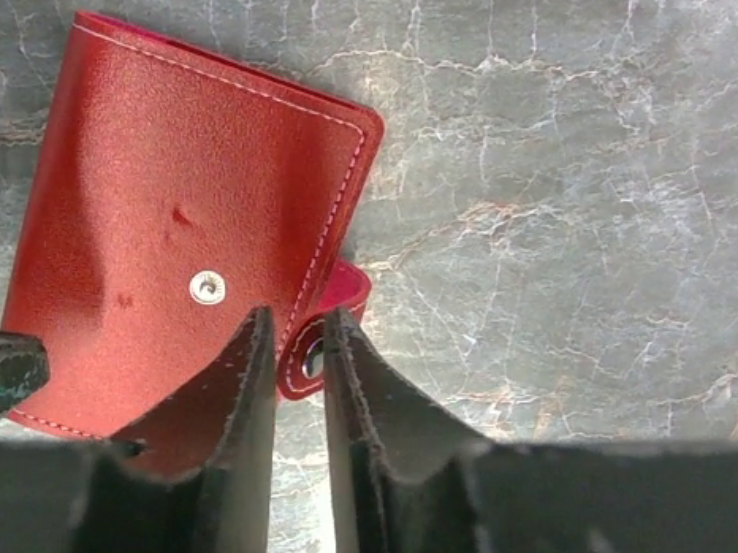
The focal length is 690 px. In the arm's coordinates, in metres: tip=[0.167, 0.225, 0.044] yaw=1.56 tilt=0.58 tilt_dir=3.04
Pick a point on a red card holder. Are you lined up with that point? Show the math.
Red card holder: pixel (205, 160)
Spot straight below the gripper: (295, 286)
Offset right in the image ≈ -0.021 m
Offset up in the image ≈ 0.031 m
Image right, in the arm's axes = (cos(yaw), sin(yaw)) = (cos(1.56), sin(1.56)) = (0.011, 1.000)
Image up, in the arm's axes = (-sin(yaw), cos(yaw)) = (-1.000, 0.011)
Move = offset right * image right + offset up * image up = -0.021 * (0.011, 1.000) + 0.031 * (-1.000, 0.011) = (-0.031, -0.021) m
Goal = tip + move = (0.167, 0.225) + (-0.031, -0.021) = (0.136, 0.204) m
Length of the move = sqrt((-0.031)^2 + (-0.021)^2) = 0.037 m
Lined up (within 0.02 m)? 0.037 >= 0.02, so no
